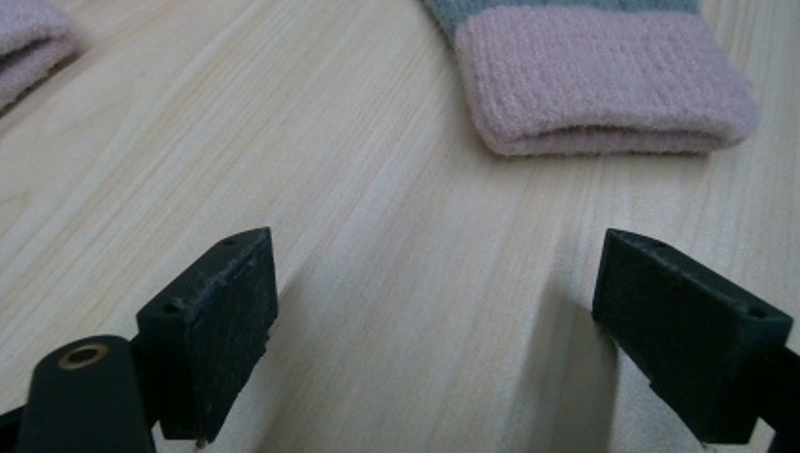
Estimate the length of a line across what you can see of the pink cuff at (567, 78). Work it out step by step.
Real size ≈ 8.7 cm
Endpoints: (461, 78), (742, 78)
Apparent size = 742 - 461 = 281 px
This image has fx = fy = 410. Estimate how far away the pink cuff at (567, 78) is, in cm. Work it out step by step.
Depth = focal length · real size / apparent size = 410 · 8.7 / 281 = 12.7 cm
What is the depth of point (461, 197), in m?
0.122
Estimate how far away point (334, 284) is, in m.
0.109
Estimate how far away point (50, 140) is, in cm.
13.0
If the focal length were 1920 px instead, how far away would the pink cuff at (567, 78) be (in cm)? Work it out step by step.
Depth = focal length · real size / apparent size = 1920 · 8.7 / 281 = 59.4 cm
